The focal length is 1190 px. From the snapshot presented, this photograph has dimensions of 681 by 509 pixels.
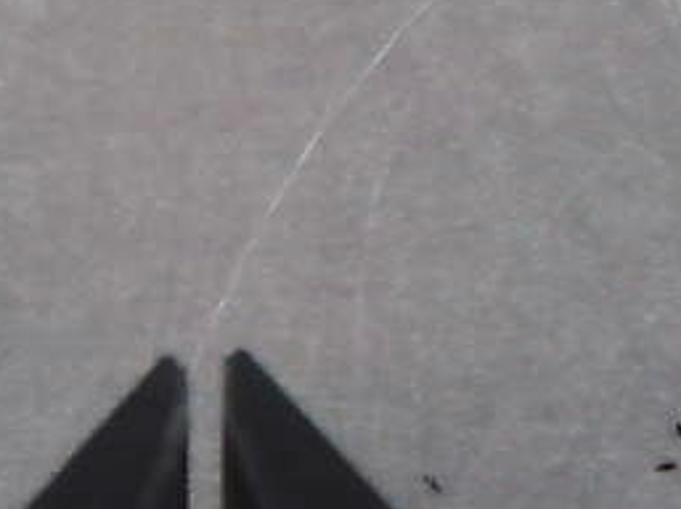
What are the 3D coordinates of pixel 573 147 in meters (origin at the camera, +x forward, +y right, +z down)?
(0.378, 0.071, -0.034)

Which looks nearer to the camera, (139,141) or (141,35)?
(139,141)

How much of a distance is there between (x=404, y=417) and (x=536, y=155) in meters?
0.119

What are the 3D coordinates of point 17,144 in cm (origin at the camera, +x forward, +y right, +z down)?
(35.0, -9.7, -3.2)

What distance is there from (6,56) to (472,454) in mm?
207

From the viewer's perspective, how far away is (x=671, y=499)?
0.277 meters

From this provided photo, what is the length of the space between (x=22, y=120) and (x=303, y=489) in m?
0.286

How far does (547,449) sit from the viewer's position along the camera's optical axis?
0.929 ft

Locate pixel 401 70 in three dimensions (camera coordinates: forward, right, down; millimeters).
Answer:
(404, 21, -62)

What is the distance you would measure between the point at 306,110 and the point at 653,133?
0.108 meters

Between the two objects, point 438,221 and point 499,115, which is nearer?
point 438,221

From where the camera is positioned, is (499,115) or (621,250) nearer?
(621,250)

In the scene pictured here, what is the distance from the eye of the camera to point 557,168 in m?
0.368

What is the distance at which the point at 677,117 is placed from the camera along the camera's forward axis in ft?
1.298

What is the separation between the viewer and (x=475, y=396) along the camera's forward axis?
0.293m

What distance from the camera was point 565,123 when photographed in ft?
1.274

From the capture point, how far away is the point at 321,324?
1.001 ft

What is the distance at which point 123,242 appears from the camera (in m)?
0.321

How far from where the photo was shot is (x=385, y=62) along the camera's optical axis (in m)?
0.406

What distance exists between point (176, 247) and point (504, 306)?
0.285 feet

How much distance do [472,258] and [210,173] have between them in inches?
3.10
